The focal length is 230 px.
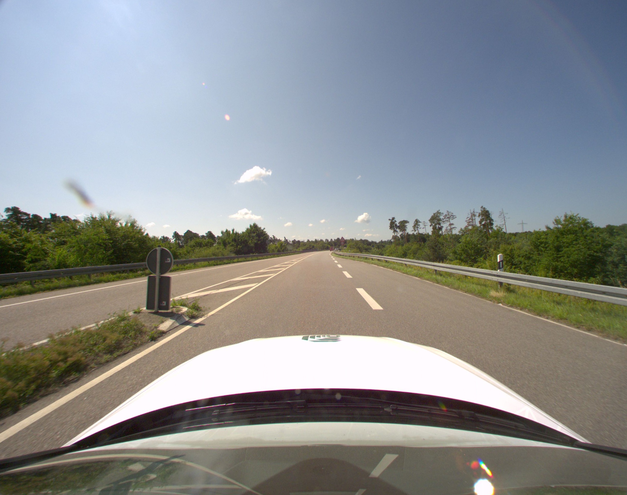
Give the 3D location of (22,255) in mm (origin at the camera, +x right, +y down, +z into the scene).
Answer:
(-15666, 510, 12441)

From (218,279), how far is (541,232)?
1368 inches

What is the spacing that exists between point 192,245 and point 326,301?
156ft

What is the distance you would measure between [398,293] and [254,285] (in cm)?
551

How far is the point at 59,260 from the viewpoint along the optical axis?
1166 centimetres

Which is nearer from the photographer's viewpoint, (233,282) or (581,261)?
(233,282)

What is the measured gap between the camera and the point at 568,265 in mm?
23022

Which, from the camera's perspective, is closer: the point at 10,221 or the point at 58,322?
the point at 58,322

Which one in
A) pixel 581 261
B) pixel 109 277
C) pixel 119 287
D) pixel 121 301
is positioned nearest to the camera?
pixel 121 301

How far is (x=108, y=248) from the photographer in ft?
49.5

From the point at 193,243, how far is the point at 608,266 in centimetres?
5702

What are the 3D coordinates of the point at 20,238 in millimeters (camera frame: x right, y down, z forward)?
(-16498, -399, 13032)

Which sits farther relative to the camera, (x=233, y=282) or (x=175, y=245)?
(x=175, y=245)

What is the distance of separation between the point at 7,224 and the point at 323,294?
18.8 meters

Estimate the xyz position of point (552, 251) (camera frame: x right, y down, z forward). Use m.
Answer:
(24.08, 0.53, 24.12)

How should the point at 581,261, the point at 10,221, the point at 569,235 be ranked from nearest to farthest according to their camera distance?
the point at 10,221 < the point at 581,261 < the point at 569,235

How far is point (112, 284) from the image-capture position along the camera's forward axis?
33.0 ft

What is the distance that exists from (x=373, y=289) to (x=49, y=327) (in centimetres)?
818

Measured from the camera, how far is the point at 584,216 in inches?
924

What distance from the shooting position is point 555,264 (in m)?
23.4

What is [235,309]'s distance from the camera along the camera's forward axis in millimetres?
5876

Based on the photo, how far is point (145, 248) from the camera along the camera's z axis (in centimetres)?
2151

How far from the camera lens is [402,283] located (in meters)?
9.53
